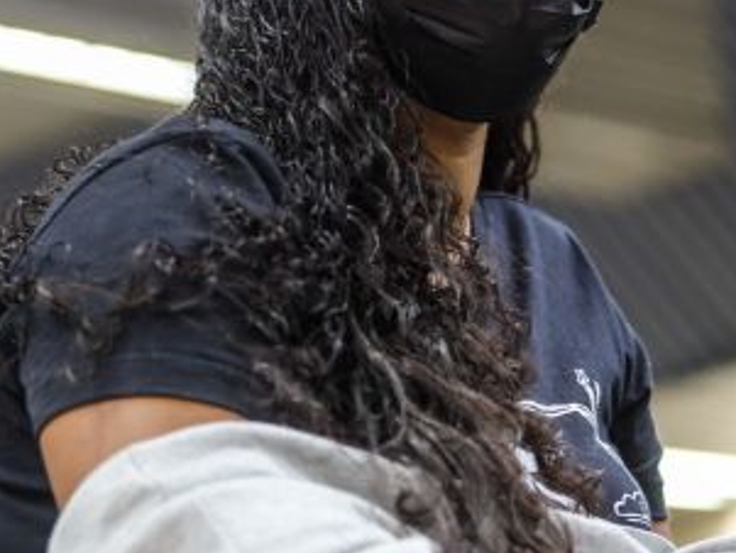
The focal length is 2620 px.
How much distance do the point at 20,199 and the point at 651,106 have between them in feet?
31.9

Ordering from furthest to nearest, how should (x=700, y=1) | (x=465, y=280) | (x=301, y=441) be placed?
(x=700, y=1) > (x=465, y=280) > (x=301, y=441)

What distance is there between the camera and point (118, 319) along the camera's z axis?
160 cm

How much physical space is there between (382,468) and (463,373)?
20cm

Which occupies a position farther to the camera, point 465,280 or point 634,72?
point 634,72

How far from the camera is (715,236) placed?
12160mm

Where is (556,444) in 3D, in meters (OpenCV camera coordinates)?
(0.13, 0.12, 1.82)

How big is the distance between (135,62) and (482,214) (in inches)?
363

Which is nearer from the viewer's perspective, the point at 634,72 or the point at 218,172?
the point at 218,172

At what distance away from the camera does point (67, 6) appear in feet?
34.6

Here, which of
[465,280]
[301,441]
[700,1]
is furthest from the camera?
[700,1]

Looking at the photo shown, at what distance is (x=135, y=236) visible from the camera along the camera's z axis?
166 centimetres

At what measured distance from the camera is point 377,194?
1.85m

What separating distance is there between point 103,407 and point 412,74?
19.6 inches

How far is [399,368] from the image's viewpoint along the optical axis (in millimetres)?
1710

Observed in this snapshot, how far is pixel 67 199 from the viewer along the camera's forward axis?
69.6 inches

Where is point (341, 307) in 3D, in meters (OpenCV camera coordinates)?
(-0.02, 0.02, 1.71)

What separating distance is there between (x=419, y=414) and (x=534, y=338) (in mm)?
372

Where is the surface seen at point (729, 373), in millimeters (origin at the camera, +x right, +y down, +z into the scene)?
(1802, 483, 12977)

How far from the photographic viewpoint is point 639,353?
88.6 inches

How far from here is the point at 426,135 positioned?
2.01m

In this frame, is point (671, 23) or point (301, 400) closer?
point (301, 400)

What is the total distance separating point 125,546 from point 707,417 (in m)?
14.2
